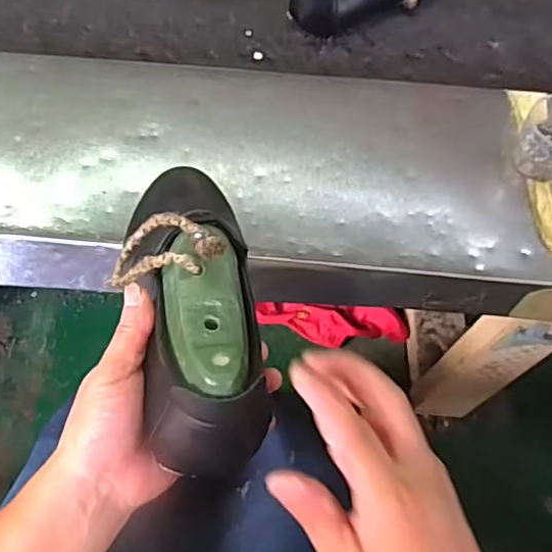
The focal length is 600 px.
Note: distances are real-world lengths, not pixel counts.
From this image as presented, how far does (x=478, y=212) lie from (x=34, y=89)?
0.429 meters

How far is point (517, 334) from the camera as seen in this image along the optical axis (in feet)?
2.804

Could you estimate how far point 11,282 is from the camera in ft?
1.644

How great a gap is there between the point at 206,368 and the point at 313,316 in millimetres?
946

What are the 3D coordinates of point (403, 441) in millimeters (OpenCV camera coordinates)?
(61, 82, 303)

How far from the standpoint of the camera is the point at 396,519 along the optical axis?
282 millimetres

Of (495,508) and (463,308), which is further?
(495,508)

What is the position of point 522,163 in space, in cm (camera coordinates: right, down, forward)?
(21.6, -9.9, 58.2)

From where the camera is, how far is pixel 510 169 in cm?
59.2

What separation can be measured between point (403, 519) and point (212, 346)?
0.123 metres

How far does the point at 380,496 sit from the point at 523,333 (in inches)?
24.86

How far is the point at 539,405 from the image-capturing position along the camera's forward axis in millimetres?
1221

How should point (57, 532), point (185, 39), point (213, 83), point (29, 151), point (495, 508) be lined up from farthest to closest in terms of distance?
1. point (495, 508)
2. point (185, 39)
3. point (213, 83)
4. point (29, 151)
5. point (57, 532)

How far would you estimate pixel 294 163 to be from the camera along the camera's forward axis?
561 millimetres

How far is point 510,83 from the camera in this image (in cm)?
71.2

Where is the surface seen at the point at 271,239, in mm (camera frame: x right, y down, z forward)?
(-6, -31, 518)

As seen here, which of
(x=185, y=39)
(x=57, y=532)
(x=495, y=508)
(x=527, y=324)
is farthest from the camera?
(x=495, y=508)

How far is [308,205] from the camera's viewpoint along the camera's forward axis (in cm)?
54.1

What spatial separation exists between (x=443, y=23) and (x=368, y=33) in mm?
89

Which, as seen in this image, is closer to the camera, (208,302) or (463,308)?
(208,302)

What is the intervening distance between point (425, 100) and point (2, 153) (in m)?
0.407

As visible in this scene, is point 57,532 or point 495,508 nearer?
point 57,532

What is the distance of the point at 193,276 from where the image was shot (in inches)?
13.59
